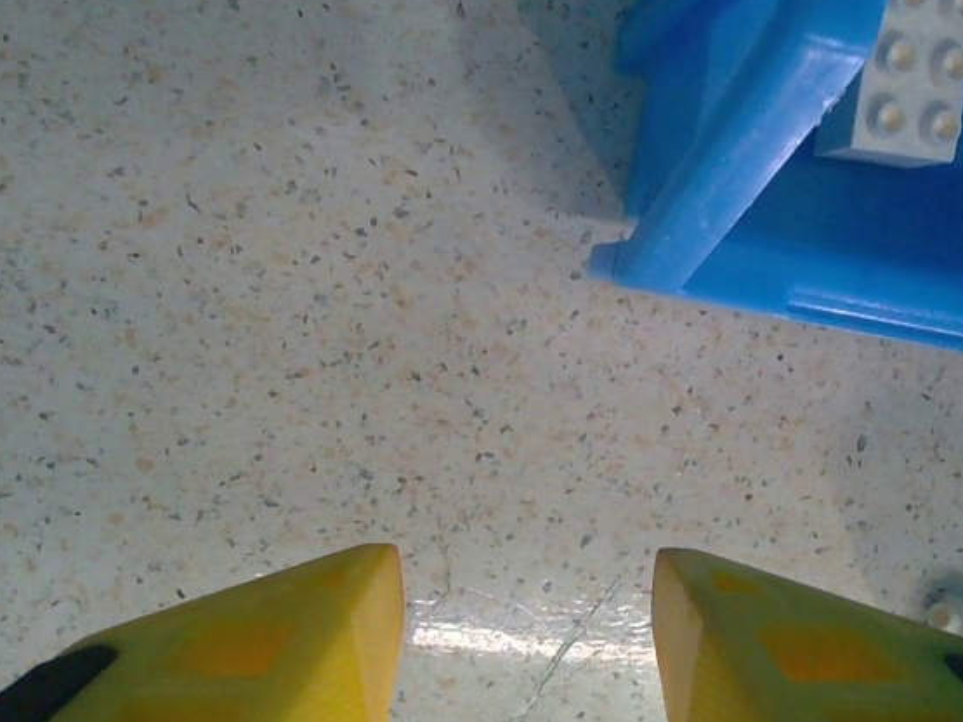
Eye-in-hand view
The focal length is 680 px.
Question: Which direction and how far sideways to align the fingertips with the small white brick at (896,118)? Tell me briefly.
Answer: Probably 0.098 m right.

Question: Would the gripper still be short of the small white brick at (896,118) after advancing 0.21 m in the direction it points? Reply YES or NO.
Answer: NO.

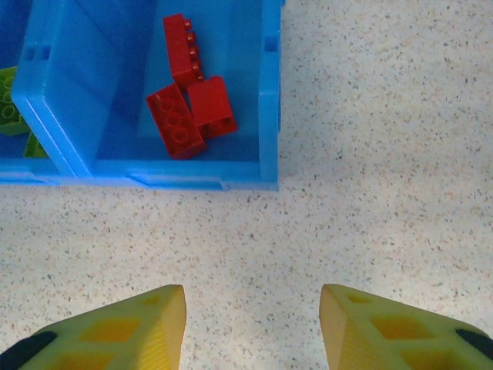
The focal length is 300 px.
Question: Which direction and how far sideways to align the fingertips with the small green square brick at (35,150)? Tell me briefly.
Answer: Probably 0.208 m left.

Question: Would the gripper still be short of the lime green lego at (12,123) after advancing 0.09 m in the direction it points? Reply YES or NO.
Answer: YES.

